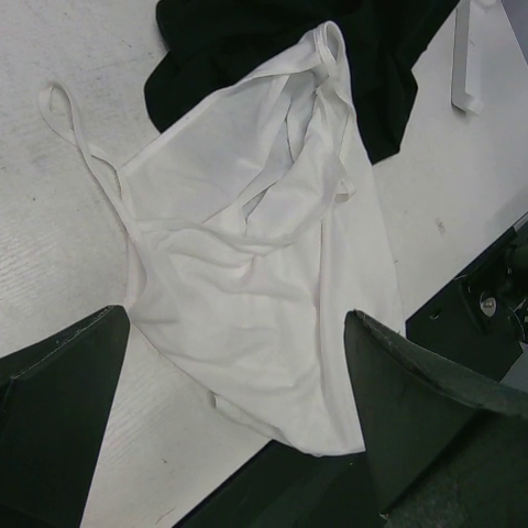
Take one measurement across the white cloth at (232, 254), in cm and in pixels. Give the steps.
Actual size ≈ 26.5 cm
Endpoints: (198, 104), (274, 437)
Size in the image = √((274 − 198)² + (437 − 104)²) = 342 px
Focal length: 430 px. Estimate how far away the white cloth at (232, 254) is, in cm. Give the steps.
Depth = focal length × actual size ÷ size in the image = 430 × 26.5 ÷ 342 = 33.3 cm
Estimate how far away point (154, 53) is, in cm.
34.0
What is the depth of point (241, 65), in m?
0.350
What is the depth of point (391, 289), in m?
0.388
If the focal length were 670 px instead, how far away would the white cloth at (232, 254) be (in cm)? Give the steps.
Depth = focal length × actual size ÷ size in the image = 670 × 26.5 ÷ 342 = 51.9 cm
